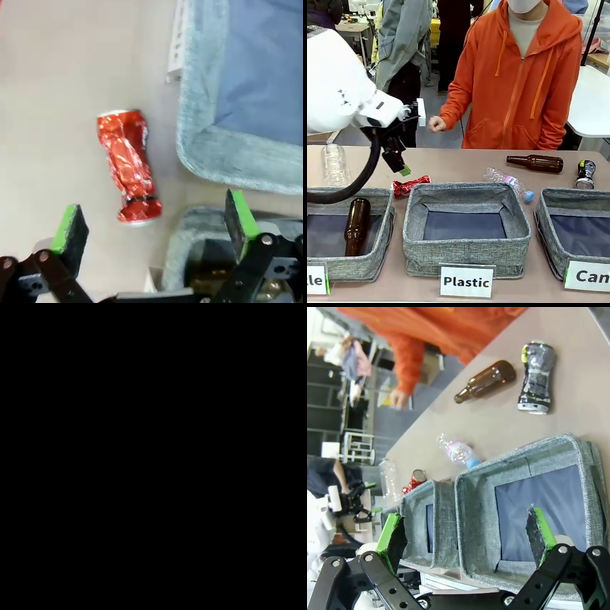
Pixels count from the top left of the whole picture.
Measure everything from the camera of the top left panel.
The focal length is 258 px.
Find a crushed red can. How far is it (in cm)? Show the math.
Position in the image: (130, 164)
Opposite edges: (118, 110), (140, 222)
Size in pixels = √((140 − 118)² + (222 − 110)²) = 114 px
True size ≈ 11.9 cm
Distance from the camera = focal length × true size ÷ size in pixels = 258 × 11.9 ÷ 114 = 26.9 cm
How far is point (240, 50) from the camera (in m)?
0.276
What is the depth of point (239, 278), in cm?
7.3
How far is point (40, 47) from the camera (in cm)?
33.5
